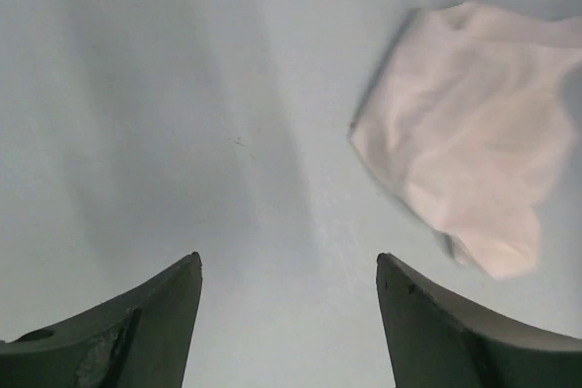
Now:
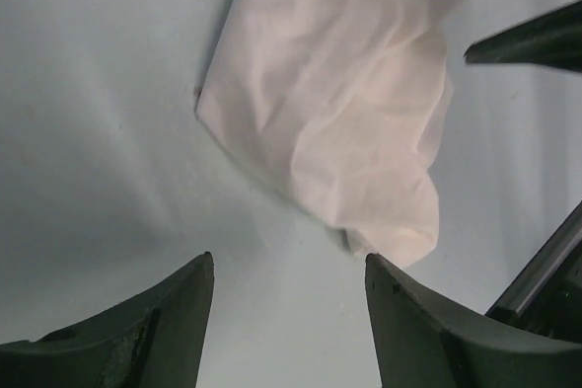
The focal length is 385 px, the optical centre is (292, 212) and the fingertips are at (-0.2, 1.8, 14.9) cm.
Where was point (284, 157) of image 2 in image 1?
[403, 174]
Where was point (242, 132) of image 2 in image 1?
[378, 154]
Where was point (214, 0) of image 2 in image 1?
[371, 70]
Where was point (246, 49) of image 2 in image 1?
[387, 99]
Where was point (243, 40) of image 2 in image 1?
[386, 94]
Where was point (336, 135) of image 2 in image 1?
[445, 162]
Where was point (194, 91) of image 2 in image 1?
[350, 124]
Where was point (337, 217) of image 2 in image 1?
[441, 224]
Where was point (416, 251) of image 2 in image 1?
[510, 264]
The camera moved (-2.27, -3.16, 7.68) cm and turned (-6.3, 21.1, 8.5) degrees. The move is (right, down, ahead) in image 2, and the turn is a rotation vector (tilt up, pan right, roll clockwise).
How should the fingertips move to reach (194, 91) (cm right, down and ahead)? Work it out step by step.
In image 1: (350, 124)
Lens distortion: small
Without the rotation = (350, 124) rotated by (6.3, -21.1, -8.5) degrees = (188, 78)
Parallax in y = 78 - 91 = -13 px
Pixels from centre = 78 - 212 = -134 px
Depth = (focal length * move down - pixels from centre * move ahead) / parallax = (385 * (-3.16) - (-134) * 7.68) / (-13) = (-1216.6 - (-1029.12)) / (-13) = -187.48 / (-13) = 14.4 cm
Right of the camera = (x - centre x) * depth / focal length = (194 - 292) * 14.4 / 385 = -3.7 cm
Down from the camera = (y - centre y) * depth / focal length = (91 - 212) * 14.4 / 385 = -4.5 cm
From the fingertips = (right, down, depth) - fingertips = (-3.7, -4.5, 14.4) - (-0.2, 1.8, 14.9) = (-3.5, -6.3, -0.5) cm
Is that point where the fingertips would close? no
